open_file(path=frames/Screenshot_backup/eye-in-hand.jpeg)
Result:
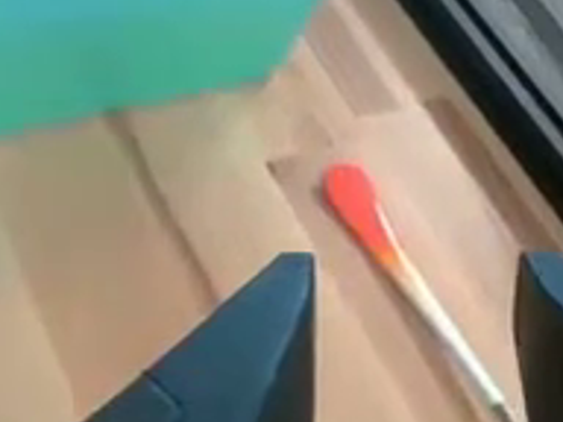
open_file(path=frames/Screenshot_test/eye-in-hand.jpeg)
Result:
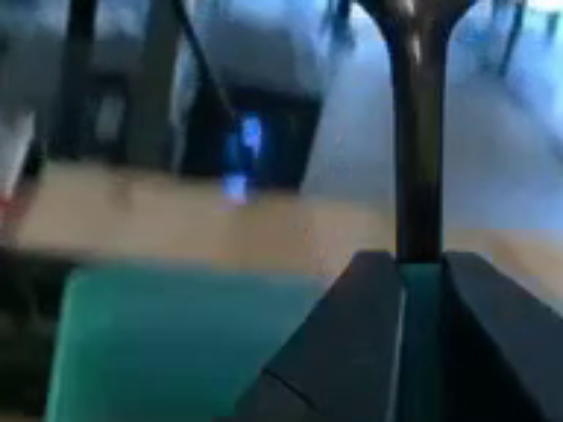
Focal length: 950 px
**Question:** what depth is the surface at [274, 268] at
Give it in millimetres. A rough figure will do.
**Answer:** 442 mm or so.

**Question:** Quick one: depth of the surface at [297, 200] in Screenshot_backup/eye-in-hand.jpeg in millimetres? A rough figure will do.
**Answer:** Close to 320 mm.

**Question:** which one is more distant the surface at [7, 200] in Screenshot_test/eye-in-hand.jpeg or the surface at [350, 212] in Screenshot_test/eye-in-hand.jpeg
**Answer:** the surface at [350, 212] in Screenshot_test/eye-in-hand.jpeg

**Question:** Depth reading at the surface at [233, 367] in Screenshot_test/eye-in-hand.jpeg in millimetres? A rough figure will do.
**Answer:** The surface at [233, 367] in Screenshot_test/eye-in-hand.jpeg sits about 299 mm away.

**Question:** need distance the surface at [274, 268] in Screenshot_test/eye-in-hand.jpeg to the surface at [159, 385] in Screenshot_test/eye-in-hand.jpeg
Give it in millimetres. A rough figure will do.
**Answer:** Somewhere around 151 mm.

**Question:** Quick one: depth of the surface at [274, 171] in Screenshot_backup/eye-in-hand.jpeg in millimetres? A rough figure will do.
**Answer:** The surface at [274, 171] in Screenshot_backup/eye-in-hand.jpeg sits about 324 mm away.

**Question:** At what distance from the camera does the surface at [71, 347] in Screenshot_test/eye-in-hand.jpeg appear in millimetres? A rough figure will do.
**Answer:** The camera is 256 mm from the surface at [71, 347] in Screenshot_test/eye-in-hand.jpeg.

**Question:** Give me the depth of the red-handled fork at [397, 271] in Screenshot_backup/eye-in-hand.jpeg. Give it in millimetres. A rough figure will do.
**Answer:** The red-handled fork at [397, 271] in Screenshot_backup/eye-in-hand.jpeg sits about 311 mm away.

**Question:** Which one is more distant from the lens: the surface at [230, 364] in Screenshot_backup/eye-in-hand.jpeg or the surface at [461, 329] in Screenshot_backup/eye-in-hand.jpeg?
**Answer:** The surface at [461, 329] in Screenshot_backup/eye-in-hand.jpeg is further away.

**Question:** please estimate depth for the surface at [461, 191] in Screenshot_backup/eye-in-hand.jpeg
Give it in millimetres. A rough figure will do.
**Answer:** The camera is 342 mm from the surface at [461, 191] in Screenshot_backup/eye-in-hand.jpeg.

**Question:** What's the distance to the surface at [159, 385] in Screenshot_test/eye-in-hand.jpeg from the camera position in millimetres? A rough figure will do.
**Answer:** Approximately 297 mm.

